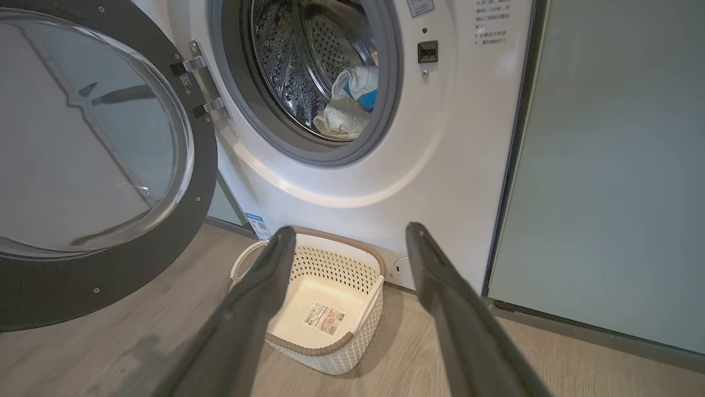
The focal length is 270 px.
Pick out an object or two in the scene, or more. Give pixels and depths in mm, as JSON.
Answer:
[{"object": "basket", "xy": [335, 261], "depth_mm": 606}, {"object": "machine", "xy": [459, 162], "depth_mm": 340}]

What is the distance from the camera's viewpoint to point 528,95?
26.3 cm

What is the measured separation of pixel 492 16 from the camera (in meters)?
0.237

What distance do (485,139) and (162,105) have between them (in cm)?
48.6

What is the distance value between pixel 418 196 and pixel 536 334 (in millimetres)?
359

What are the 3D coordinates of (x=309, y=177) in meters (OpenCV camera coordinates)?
(-0.082, -0.039, 0.525)

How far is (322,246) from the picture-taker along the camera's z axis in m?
0.599

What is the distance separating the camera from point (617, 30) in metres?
0.203

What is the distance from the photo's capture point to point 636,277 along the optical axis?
0.321 meters

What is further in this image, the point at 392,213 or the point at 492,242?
the point at 392,213

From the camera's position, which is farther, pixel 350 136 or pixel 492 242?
pixel 350 136

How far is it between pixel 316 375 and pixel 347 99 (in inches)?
21.50

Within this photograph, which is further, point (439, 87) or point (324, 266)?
point (324, 266)

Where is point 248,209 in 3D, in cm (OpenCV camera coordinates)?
(-27.0, 3.1, 70.3)

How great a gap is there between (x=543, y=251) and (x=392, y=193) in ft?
0.729

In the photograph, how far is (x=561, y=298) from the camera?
398 mm

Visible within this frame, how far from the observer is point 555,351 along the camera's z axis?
45.7cm

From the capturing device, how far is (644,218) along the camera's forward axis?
277mm
